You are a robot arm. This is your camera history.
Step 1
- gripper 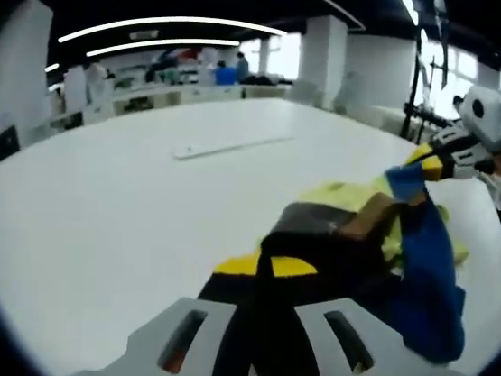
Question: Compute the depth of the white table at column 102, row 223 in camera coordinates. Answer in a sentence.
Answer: Its depth is about 17 cm.

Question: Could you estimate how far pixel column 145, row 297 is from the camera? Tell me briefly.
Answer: 11 cm or so.

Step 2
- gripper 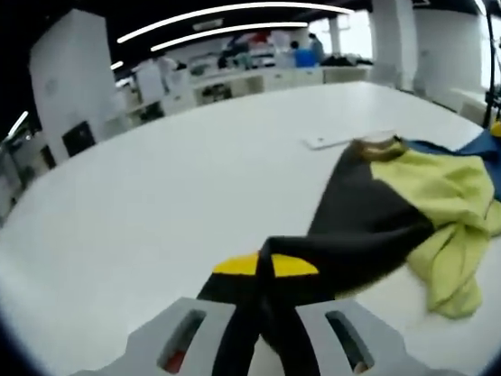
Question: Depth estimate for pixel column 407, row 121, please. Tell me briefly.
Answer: 37 cm, roughly.

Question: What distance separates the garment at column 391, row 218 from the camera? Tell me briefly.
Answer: About 15 cm.

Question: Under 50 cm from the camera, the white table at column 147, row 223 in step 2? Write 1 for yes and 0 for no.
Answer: 1

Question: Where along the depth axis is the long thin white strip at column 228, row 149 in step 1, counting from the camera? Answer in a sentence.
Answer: It's about 36 cm away.

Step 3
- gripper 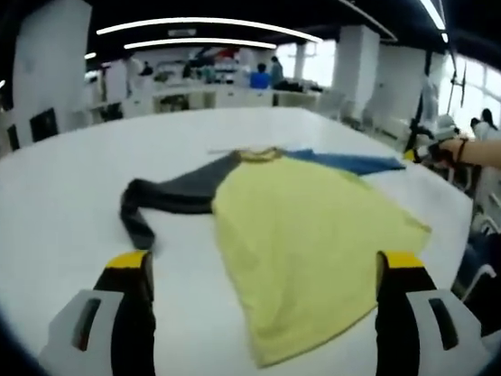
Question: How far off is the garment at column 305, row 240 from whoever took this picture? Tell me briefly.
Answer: 26 cm or so.

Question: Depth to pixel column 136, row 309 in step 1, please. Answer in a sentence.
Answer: I'd say 10 cm.

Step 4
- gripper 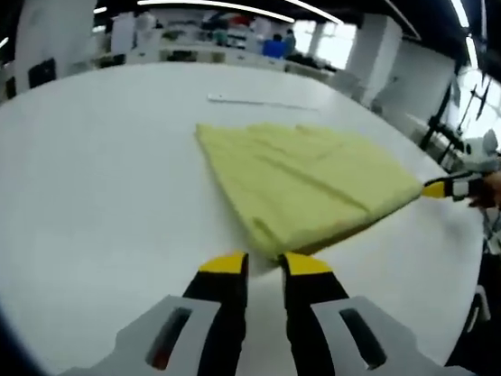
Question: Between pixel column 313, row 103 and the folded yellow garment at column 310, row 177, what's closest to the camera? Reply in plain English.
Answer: The folded yellow garment at column 310, row 177, by the look of it.

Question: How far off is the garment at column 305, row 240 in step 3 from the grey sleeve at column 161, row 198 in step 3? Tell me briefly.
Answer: Straight line: 24 cm.

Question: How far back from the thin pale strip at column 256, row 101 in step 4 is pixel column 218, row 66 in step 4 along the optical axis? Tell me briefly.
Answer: Around 33 cm, I think.

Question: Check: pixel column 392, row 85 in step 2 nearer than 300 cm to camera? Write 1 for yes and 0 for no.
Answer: 1

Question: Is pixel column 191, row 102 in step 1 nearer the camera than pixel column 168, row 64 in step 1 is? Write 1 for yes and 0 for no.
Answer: 1

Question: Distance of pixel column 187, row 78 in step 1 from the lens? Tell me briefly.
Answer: Roughly 452 cm.

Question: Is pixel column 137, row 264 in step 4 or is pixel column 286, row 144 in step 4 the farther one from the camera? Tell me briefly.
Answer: Probably pixel column 286, row 144 in step 4.

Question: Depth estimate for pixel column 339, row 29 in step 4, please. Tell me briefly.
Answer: Roughly 348 cm from the viewpoint.

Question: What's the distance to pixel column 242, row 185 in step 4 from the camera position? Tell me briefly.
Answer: Roughly 19 cm from the viewpoint.

